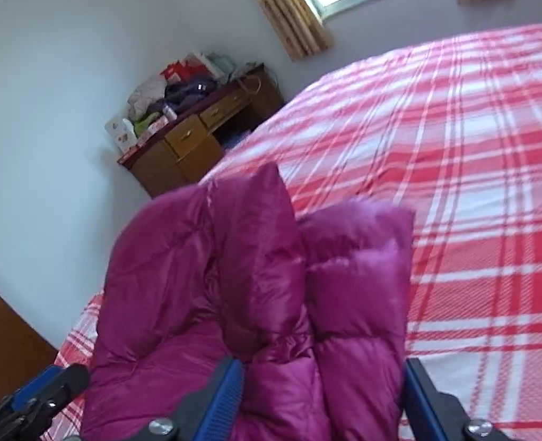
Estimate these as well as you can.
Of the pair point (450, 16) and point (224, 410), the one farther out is point (450, 16).
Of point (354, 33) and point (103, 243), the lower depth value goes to point (354, 33).
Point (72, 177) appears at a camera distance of 2.02 m.
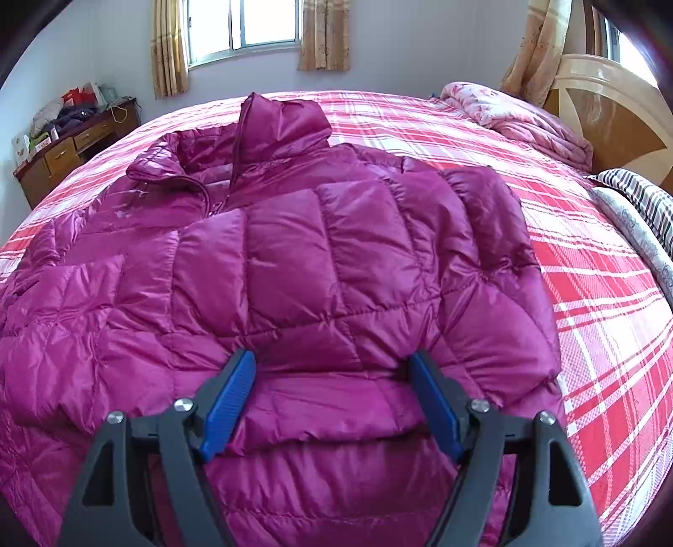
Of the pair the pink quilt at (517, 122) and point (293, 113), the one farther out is the pink quilt at (517, 122).
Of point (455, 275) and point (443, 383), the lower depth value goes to point (443, 383).
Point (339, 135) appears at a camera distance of 0.35 m.
